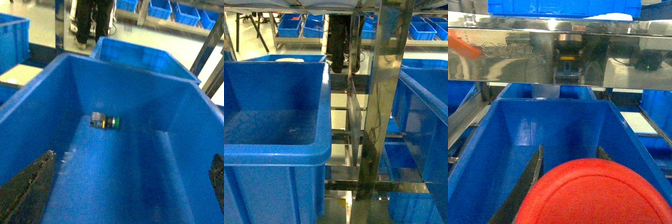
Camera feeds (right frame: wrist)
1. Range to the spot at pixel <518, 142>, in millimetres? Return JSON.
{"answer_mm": 635}
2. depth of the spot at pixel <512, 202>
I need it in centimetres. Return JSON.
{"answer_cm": 6.3}
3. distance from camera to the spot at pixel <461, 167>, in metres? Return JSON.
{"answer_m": 0.307}
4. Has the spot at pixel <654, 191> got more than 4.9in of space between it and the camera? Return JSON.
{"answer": false}
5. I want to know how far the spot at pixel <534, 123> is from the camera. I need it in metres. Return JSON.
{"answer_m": 0.607}
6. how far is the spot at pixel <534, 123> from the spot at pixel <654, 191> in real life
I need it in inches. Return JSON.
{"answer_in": 21.9}
